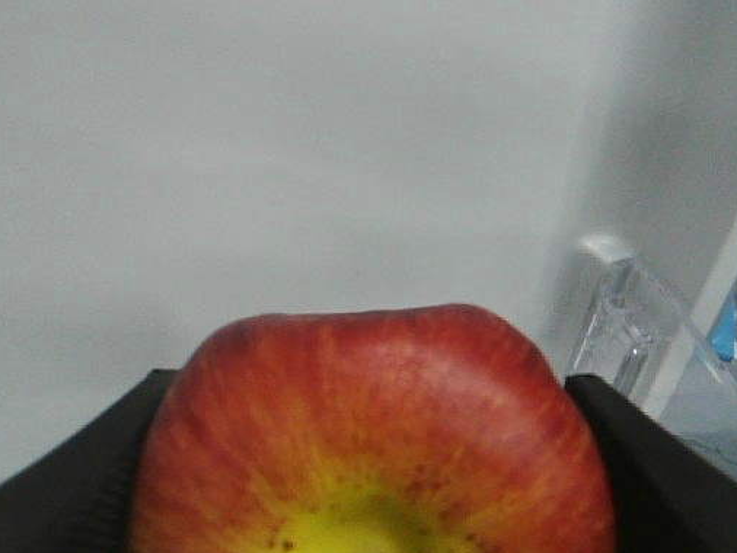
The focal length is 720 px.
Q1. Verify: the point at <162, 237> has smaller depth from the camera than the point at <40, 38>.
A1. No.

Q2. Tell me how far into the scene the point at <248, 524> sits, measured from the camera. Answer in m.
A2. The camera is 0.074 m from the point at <248, 524>.

Q3. The point at <300, 105> to the point at <40, 38>, how far (m)?
A3. It comes to 0.065 m.

